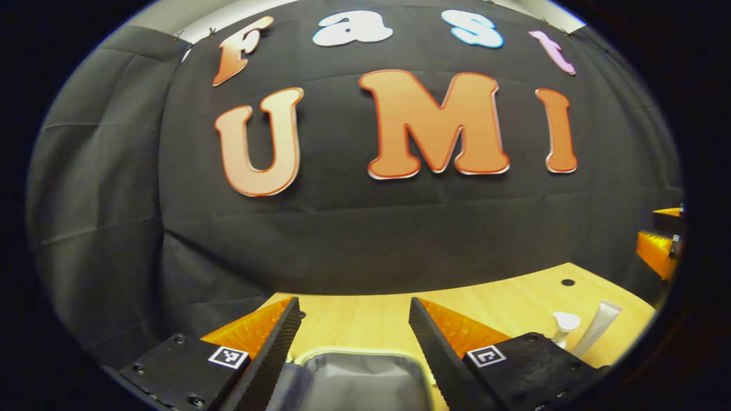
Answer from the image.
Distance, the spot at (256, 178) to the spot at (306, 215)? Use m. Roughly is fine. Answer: roughly 0.20m
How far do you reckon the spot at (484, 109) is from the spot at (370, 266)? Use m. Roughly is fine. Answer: roughly 0.61m
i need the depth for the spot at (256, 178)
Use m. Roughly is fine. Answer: roughly 0.58m
